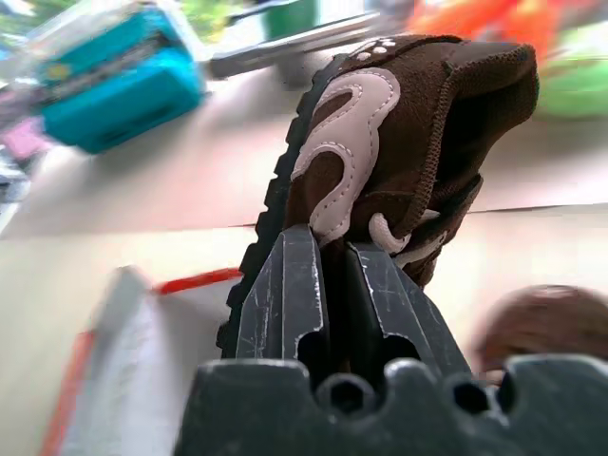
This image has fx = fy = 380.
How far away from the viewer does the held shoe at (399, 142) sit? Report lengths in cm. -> 10.0
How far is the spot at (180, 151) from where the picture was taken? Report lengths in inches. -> 19.0
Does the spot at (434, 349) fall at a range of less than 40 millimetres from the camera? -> nope
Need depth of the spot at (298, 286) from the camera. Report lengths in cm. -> 7.1
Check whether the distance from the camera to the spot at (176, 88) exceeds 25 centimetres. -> yep
